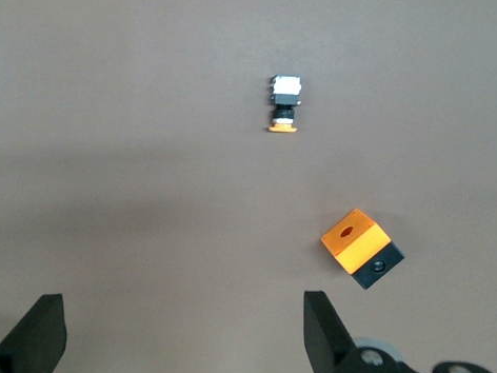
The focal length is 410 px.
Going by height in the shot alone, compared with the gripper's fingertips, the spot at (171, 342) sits lower.
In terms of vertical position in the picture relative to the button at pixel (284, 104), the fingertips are further down.
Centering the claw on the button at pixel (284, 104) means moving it 4.6 inches right and 3.0 inches up.
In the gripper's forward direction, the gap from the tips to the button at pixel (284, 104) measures 16.2 inches.
